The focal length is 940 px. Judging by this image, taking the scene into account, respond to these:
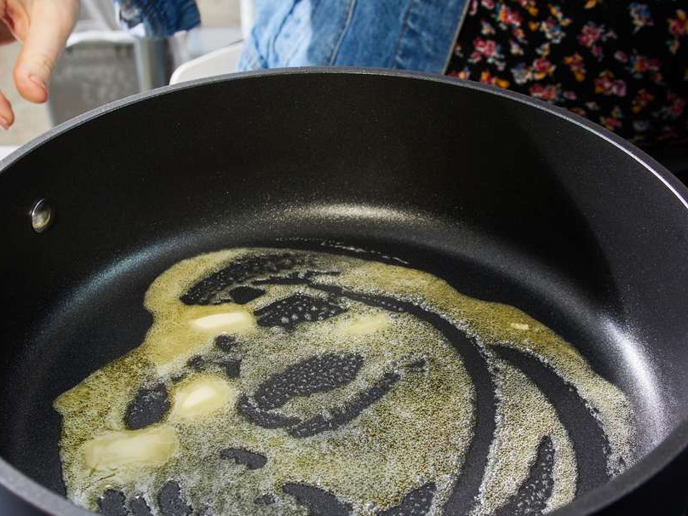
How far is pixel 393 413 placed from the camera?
20.8 inches

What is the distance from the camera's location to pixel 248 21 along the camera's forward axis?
1.20m

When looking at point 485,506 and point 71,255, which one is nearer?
point 485,506

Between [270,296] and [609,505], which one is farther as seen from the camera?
[270,296]

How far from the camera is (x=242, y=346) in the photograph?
58cm

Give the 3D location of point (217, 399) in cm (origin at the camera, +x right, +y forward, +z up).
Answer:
(-7, 53, -8)

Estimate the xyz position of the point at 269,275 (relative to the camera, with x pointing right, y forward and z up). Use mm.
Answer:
(-51, 649, -12)

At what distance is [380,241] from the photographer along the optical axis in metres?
0.69

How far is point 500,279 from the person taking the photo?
0.65 meters

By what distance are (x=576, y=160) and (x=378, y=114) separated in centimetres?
15

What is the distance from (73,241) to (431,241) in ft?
0.83

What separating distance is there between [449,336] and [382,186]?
16 centimetres

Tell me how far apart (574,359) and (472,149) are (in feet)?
0.54

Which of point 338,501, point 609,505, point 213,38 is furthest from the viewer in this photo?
point 213,38

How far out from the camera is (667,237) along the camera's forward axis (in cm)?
53

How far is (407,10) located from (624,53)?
0.19 metres

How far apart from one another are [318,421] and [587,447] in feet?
0.49

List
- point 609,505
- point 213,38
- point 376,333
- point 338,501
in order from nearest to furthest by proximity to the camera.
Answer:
point 609,505 < point 338,501 < point 376,333 < point 213,38

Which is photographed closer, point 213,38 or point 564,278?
point 564,278

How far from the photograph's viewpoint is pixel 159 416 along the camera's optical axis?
526mm

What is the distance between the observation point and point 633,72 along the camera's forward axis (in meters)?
0.82

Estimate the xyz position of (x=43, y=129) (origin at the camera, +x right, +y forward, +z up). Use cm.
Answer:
(-71, 222, 30)

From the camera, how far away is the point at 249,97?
641 mm
